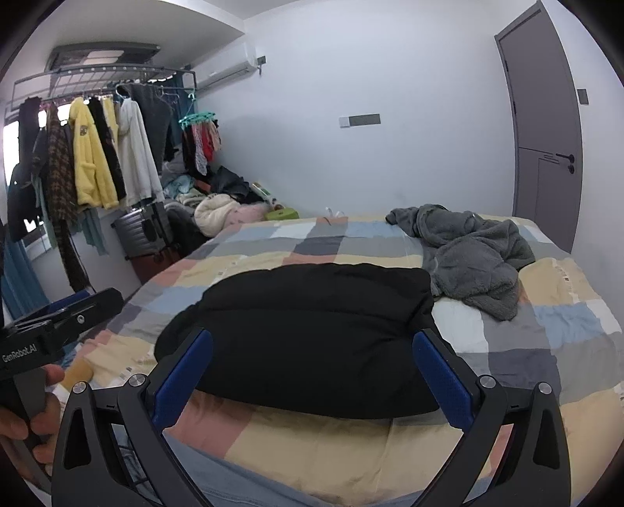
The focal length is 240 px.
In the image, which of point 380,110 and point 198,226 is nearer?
point 380,110

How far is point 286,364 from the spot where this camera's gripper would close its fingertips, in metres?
0.212

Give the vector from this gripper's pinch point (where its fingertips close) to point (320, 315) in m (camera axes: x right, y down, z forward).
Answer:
(0.015, 0.046, 0.229)

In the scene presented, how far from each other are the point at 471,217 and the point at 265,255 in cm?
78.4

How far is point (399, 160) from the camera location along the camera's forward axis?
1.700m

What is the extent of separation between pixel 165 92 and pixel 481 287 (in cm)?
224.0

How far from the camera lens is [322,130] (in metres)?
1.752

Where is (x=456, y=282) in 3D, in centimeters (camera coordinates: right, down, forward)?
(35.7, 5.3, 50.2)

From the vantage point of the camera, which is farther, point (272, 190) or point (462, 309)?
point (272, 190)

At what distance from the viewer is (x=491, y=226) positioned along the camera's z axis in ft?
1.939

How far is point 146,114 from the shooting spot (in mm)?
1071

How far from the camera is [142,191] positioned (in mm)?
1158

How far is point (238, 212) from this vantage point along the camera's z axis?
1859mm

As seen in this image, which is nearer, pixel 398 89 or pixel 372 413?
pixel 372 413

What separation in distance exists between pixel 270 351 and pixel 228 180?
6.369ft

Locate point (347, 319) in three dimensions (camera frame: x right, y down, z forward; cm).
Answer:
(5.7, 8.8, 34.8)

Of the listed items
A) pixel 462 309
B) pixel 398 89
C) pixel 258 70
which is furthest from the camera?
pixel 258 70

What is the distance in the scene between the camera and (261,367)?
31.5 centimetres

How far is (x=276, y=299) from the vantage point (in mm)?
394

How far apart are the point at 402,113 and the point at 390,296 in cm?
173.4

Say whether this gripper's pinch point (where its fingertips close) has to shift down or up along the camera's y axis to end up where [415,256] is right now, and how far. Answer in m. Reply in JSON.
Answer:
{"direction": "up", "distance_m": 0.051}

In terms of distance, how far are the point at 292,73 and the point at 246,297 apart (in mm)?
2002

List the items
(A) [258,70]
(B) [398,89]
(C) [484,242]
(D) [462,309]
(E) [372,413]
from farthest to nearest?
1. (A) [258,70]
2. (B) [398,89]
3. (C) [484,242]
4. (D) [462,309]
5. (E) [372,413]

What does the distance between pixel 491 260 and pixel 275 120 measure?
194.3 cm

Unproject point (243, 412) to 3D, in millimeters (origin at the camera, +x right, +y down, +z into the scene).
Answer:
(-122, 279, 367)

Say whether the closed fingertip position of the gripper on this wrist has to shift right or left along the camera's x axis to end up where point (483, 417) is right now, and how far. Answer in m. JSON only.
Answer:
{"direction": "right", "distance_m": 0.053}

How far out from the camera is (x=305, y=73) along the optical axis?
153.4 centimetres
